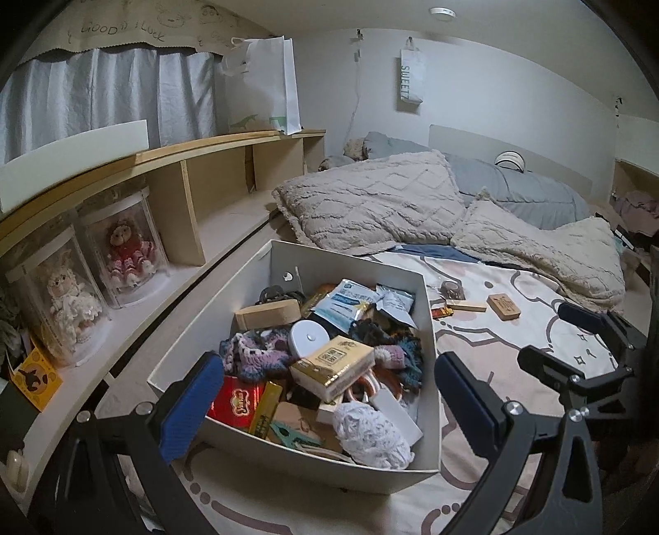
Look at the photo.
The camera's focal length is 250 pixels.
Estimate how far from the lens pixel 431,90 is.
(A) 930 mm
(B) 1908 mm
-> (A) 930 mm
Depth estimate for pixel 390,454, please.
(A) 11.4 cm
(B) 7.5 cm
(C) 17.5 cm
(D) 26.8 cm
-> (C) 17.5 cm
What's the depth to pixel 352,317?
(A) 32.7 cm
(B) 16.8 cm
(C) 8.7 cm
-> (A) 32.7 cm
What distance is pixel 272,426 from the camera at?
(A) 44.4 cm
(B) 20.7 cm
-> (B) 20.7 cm
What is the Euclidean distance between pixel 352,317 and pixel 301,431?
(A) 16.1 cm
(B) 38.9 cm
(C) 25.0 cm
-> (A) 16.1 cm
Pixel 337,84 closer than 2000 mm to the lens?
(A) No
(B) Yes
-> (B) Yes
